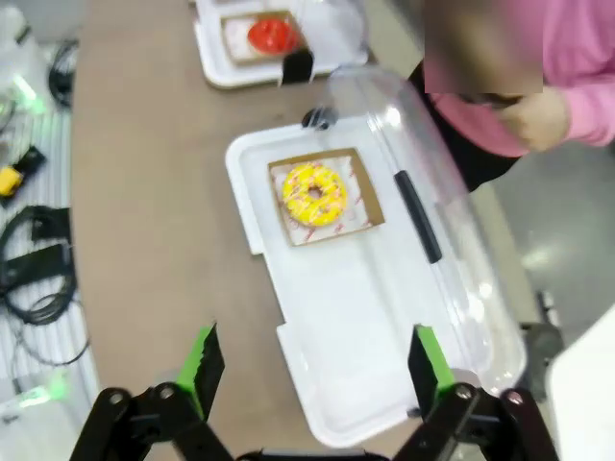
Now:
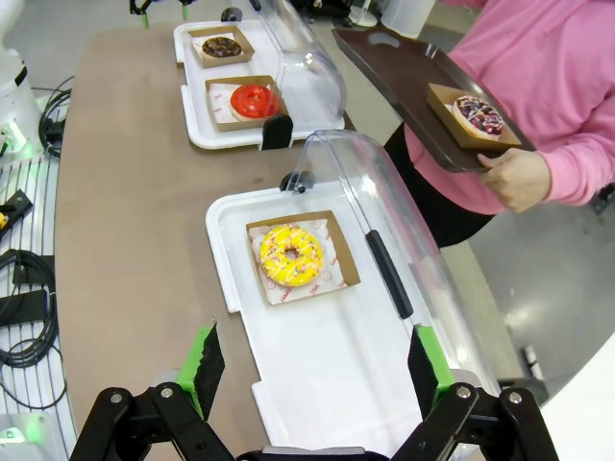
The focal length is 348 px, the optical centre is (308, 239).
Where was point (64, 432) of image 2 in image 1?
[88, 386]
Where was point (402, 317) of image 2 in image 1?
[430, 261]
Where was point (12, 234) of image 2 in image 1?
[27, 191]
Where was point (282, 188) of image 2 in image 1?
[305, 125]
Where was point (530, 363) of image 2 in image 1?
[546, 308]
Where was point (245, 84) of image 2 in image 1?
[262, 18]
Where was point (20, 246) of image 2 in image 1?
[35, 201]
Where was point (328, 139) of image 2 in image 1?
[353, 74]
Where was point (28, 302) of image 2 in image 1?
[45, 258]
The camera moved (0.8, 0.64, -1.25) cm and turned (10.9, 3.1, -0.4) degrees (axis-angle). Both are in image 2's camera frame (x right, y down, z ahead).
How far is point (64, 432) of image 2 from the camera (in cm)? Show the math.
Same point in image 1: (88, 386)
Lens distortion: too large to triangulate
Estimated depth ~ 42.8 cm
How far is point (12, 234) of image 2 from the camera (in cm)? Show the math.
Same point in image 1: (27, 191)
Lens distortion: too large to triangulate
Estimated depth ~ 55.8 cm
